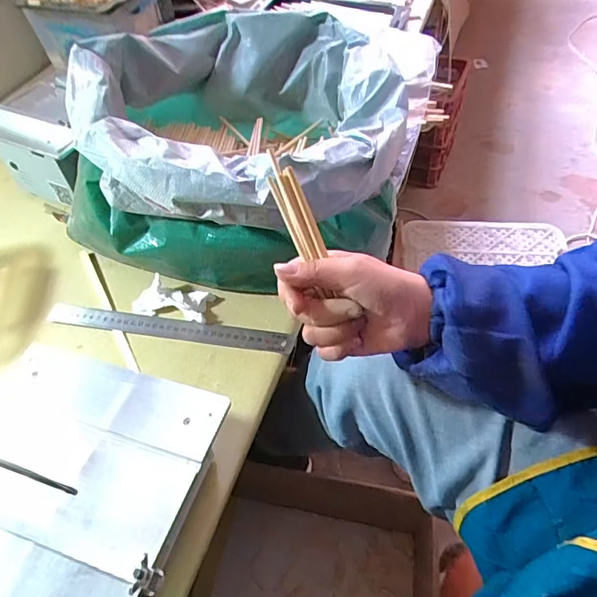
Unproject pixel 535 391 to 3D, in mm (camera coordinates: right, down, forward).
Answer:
(178, 70, 353)

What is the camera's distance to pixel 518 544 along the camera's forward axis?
400 mm

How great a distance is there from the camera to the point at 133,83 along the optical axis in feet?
1.930

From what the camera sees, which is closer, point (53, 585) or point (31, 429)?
point (53, 585)

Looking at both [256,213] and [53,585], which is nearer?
[53,585]

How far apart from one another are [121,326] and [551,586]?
0.516 metres

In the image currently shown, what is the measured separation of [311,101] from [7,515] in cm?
58.4

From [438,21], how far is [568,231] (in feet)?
2.815

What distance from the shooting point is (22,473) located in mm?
396

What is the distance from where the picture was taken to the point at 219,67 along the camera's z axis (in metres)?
0.626

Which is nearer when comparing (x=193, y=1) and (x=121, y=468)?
(x=121, y=468)

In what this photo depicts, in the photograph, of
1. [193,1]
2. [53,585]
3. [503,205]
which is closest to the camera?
[53,585]

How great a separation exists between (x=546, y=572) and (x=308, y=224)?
327mm

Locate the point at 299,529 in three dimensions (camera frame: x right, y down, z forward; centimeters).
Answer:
(0.1, 38.1, 77.4)

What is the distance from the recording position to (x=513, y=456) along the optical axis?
403 millimetres

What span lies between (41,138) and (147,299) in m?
0.279

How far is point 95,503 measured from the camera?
38.0 cm

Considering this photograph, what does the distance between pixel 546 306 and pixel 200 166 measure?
0.332m

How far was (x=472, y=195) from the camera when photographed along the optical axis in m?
1.667

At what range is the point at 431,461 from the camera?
0.439 meters

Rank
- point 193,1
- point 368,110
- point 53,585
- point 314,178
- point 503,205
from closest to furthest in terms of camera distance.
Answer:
point 53,585 < point 314,178 < point 368,110 < point 193,1 < point 503,205

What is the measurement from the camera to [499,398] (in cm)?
35.7

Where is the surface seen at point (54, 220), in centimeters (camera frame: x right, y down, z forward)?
(-37.3, -11.9, 71.7)
